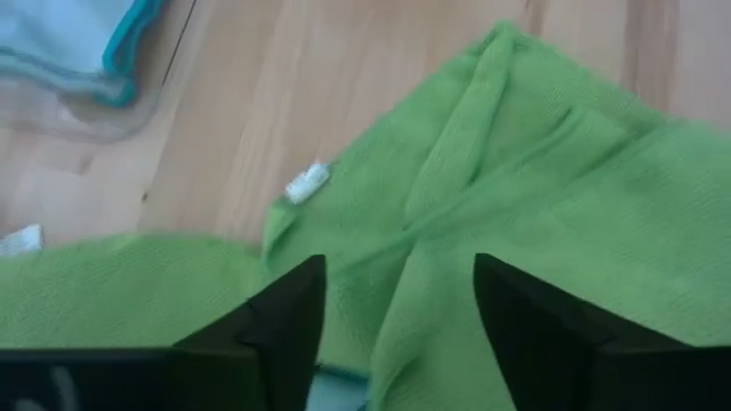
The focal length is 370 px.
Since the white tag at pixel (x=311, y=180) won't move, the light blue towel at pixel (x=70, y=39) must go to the right in the image to meet it.
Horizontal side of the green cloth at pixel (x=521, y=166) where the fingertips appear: left
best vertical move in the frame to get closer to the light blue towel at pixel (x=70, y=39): up
